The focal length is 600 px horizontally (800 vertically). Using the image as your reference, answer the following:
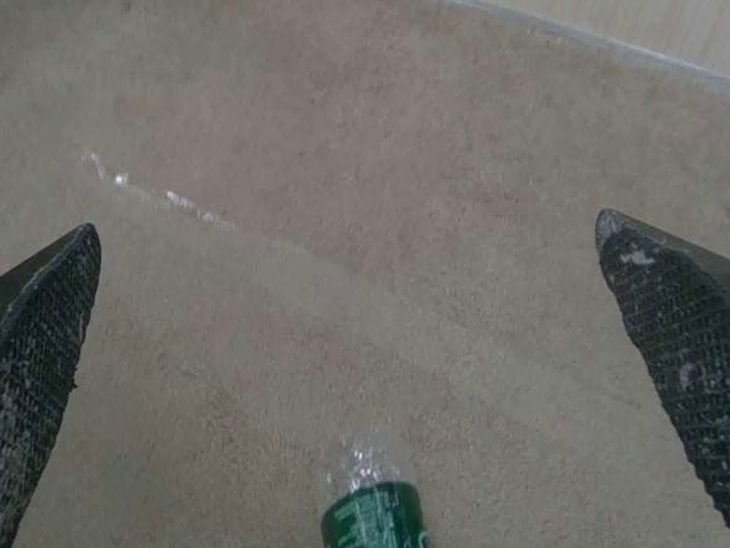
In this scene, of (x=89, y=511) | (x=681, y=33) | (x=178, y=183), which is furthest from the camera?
(x=681, y=33)

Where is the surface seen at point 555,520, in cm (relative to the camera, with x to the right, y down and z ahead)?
(10.0, 9.9, 34.0)

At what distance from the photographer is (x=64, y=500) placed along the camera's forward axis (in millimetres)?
302

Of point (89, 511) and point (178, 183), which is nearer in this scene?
point (89, 511)

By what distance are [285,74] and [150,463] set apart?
303mm

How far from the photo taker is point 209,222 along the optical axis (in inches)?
16.56

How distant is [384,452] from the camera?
1.136 feet

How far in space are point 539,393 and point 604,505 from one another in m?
0.058

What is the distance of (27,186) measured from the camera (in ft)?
1.363

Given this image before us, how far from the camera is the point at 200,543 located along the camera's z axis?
0.303 meters

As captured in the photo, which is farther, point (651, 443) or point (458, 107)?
point (458, 107)

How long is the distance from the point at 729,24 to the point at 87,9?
616 millimetres

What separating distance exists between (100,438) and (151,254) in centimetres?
10.8

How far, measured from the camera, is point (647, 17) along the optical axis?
24.36 inches

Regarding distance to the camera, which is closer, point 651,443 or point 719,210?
point 651,443

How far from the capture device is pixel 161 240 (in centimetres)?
40.5

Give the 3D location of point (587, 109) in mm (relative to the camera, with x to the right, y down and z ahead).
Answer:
(198, -112, 557)

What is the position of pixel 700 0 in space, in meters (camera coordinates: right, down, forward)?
(0.318, -0.197, 0.596)

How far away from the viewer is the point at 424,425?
1.179ft

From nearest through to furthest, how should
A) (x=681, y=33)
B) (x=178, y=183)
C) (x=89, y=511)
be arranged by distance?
(x=89, y=511)
(x=178, y=183)
(x=681, y=33)

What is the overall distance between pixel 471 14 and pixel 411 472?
409 mm

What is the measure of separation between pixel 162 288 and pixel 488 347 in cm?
21.3

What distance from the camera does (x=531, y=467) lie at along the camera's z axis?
35.5cm
